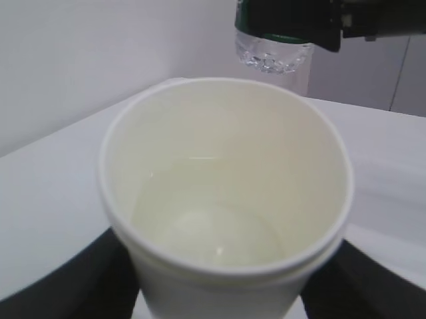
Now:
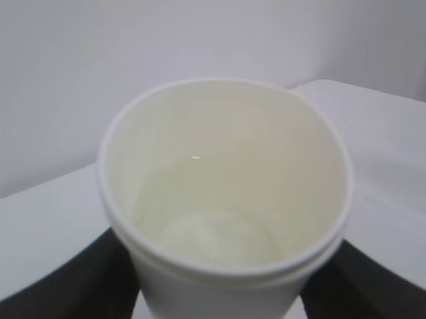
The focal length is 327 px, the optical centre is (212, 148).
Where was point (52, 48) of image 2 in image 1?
out of view
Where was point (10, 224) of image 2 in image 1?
out of view
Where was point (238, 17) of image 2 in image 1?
[44, 20]
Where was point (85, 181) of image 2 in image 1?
out of view
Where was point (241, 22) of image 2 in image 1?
[50, 25]
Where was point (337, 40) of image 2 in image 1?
[182, 37]
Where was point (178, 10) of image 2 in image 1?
out of view
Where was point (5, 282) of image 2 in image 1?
out of view
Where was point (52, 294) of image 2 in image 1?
on the gripper
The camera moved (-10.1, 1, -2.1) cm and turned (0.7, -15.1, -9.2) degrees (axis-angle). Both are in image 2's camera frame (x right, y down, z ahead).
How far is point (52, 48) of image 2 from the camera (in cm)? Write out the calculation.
Match in image 1: out of view, so can't triangulate
Depth ≈ 31.1 cm
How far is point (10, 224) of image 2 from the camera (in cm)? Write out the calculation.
Match in image 1: out of view, so can't triangulate
Depth ≈ 29.0 cm
